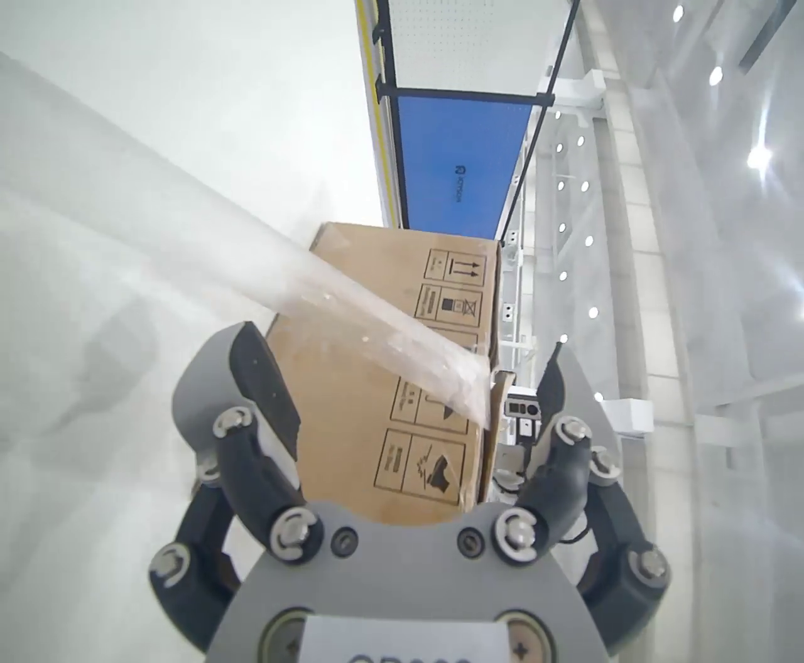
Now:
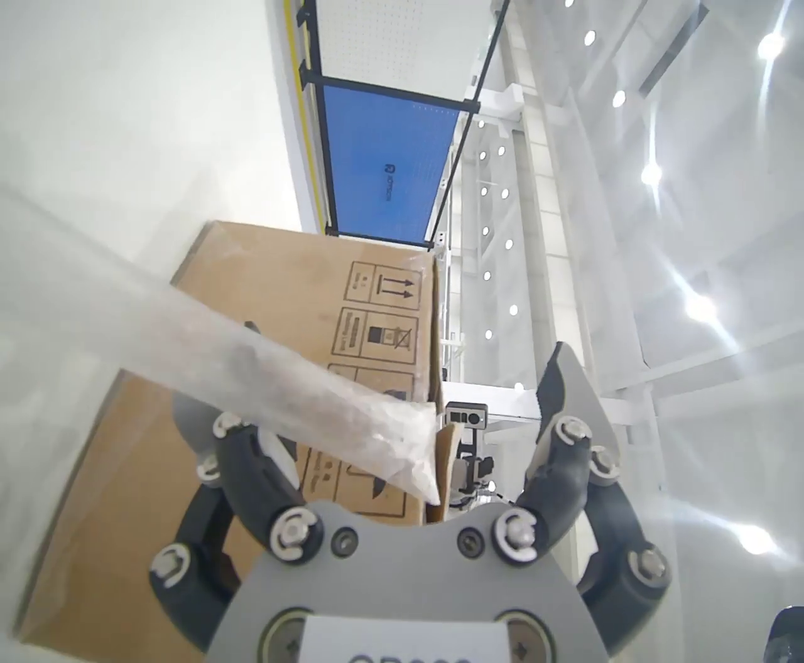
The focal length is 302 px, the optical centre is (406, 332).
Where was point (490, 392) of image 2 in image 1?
hidden
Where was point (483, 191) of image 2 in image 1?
[560, 185]
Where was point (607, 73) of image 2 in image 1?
[701, 49]
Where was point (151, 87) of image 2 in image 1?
[291, 127]
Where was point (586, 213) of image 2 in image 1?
[681, 203]
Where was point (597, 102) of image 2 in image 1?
[691, 80]
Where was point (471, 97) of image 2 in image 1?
[544, 89]
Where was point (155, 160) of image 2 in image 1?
[293, 180]
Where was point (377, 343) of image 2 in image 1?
[449, 311]
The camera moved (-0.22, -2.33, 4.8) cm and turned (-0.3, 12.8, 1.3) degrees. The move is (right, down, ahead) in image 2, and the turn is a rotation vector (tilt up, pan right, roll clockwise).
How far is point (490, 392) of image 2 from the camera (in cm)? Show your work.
In image 1: hidden, so can't triangulate
Estimated depth ≈ 581.4 cm
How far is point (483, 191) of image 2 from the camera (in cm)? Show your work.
In image 1: (560, 185)
Lens distortion: small
Without the rotation = (560, 185) rotated by (0.3, -12.8, -1.3) degrees = (480, 192)
Disparity in x = 480 - 483 = -3 px, too small to triangulate
Estimated depth ≈ 711.4 cm
